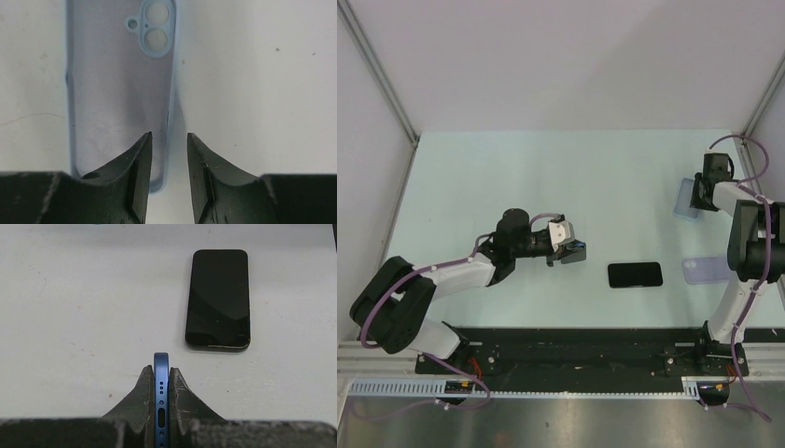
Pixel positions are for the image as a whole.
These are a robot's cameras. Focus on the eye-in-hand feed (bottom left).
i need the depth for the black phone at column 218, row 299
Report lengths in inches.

11.8 in.

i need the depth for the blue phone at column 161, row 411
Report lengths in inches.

4.5 in.

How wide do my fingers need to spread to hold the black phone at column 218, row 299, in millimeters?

71 mm.

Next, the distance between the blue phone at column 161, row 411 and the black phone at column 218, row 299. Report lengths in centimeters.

21.4 cm.

